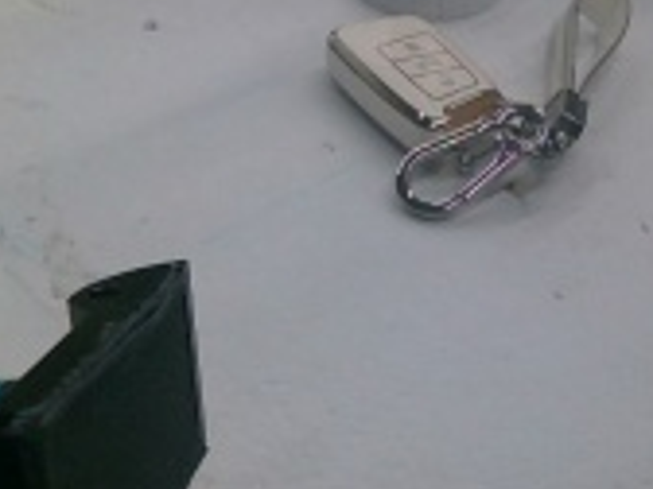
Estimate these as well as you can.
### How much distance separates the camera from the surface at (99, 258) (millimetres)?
about 229 mm

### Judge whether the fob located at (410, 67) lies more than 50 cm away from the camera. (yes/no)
no

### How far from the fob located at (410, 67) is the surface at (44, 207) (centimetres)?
about 11.4 cm

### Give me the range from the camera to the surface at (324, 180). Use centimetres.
about 25.0 cm

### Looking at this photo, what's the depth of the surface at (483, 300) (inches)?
about 8.2 in

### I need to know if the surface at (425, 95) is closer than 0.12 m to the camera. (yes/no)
no

